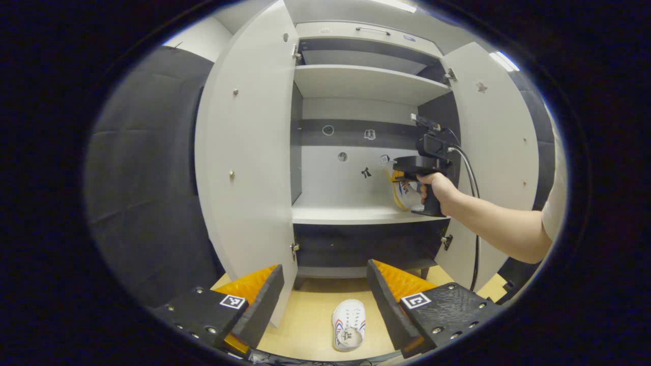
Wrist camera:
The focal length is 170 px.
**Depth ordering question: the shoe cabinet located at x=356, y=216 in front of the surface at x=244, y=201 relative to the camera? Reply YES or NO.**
NO.

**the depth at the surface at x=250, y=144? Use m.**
That's 0.193 m.

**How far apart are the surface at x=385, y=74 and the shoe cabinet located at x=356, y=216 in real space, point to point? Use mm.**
Approximately 518 mm.

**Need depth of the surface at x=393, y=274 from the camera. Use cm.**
I'd estimate 11.2 cm.

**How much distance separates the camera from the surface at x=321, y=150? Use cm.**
Somewhere near 63.9 cm.

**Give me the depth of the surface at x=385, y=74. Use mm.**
I'd estimate 382 mm.

